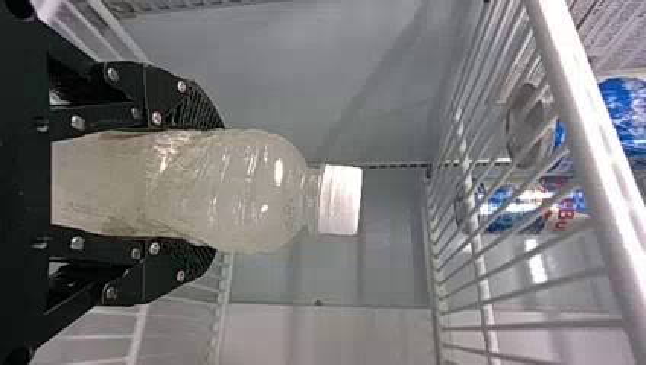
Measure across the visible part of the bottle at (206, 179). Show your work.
Physical size ≈ 4.6 cm
Endpoints: (203, 243), (209, 132)
Apparent size = √((209 − 203)² + (243 − 132)²) = 111 px
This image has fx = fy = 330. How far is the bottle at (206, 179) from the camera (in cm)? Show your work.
Distance = focal length × physical size / apparent size = 330 × 4.6 / 111 = 13.7 cm
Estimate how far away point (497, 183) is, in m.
0.207
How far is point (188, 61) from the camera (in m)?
0.300
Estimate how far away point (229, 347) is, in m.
0.419
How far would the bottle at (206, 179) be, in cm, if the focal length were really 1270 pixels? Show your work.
Distance = focal length × physical size / apparent size = 1270 × 4.6 / 111 = 52.6 cm
